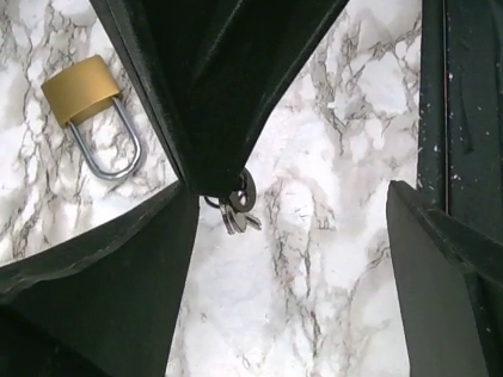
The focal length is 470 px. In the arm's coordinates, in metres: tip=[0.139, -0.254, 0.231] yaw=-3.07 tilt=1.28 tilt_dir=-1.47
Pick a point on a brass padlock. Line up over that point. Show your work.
Brass padlock: pixel (83, 90)
Spot straight below the gripper: (327, 275)
Error right in the picture ~ -0.203 m
Error up in the picture ~ 0.149 m
Picture right, in the arm's axes = (cos(yaw), sin(yaw)) = (cos(-3.07), sin(-3.07)) = (-0.997, -0.072)
Picture up, in the arm's axes = (-sin(yaw), cos(yaw)) = (0.072, -0.997)
Move = error right * picture right + error up * picture up = -0.203 * (-0.997, -0.072) + 0.149 * (0.072, -0.997) = (0.213, -0.134) m
Target = tip + move = (0.139, -0.254) + (0.213, -0.134) = (0.352, -0.388) m
Length of the move = sqrt(0.213**2 + (-0.134)**2) = 0.252 m
Lined up before the move (within 0.02 m)? 0.252 >= 0.02, so no
